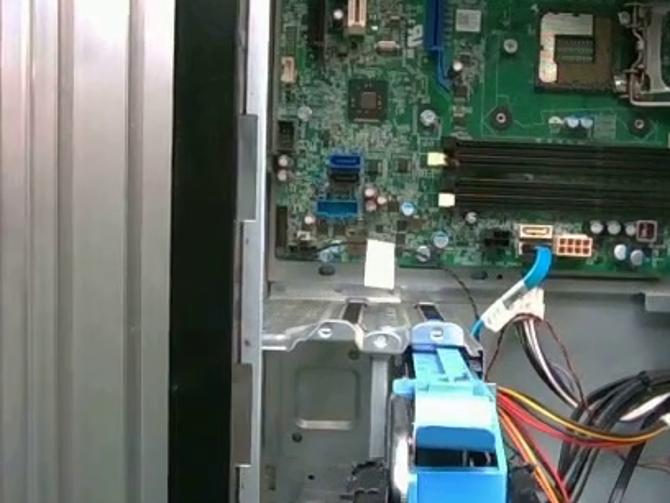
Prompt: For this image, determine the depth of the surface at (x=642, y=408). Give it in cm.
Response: 30.4 cm

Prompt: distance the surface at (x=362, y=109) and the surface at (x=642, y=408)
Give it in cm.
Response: 20.8 cm

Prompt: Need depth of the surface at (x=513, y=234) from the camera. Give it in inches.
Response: 13.4 in

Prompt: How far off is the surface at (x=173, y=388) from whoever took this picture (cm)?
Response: 19.8 cm

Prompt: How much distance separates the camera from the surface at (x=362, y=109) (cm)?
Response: 34.5 cm

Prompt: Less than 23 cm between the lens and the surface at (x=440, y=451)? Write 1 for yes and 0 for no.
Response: 1

